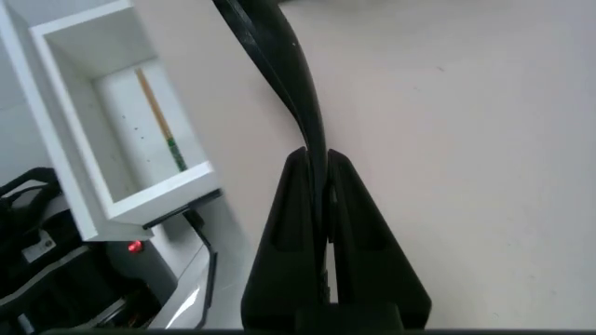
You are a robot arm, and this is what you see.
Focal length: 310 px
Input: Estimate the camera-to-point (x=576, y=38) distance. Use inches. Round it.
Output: 8 inches
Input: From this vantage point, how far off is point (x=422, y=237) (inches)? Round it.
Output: 6 inches
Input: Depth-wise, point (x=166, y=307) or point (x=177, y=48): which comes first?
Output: point (x=177, y=48)
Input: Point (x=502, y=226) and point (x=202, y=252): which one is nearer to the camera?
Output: point (x=502, y=226)
